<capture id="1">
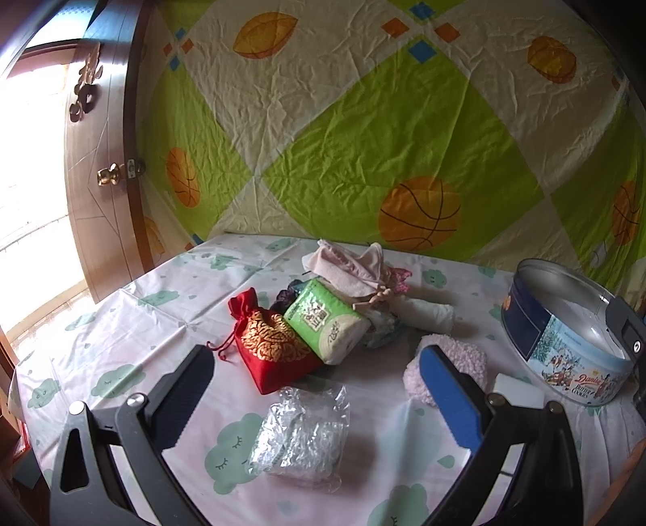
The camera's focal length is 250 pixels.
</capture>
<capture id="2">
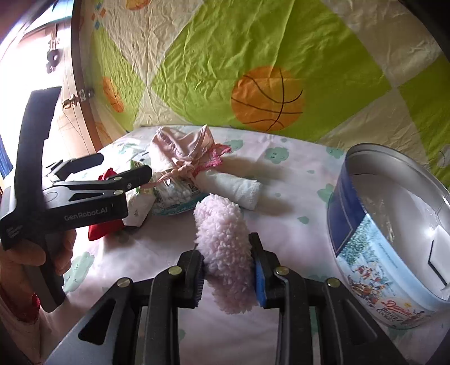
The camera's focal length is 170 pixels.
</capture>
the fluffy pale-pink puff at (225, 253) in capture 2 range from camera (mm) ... 88
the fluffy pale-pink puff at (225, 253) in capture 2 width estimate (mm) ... 27
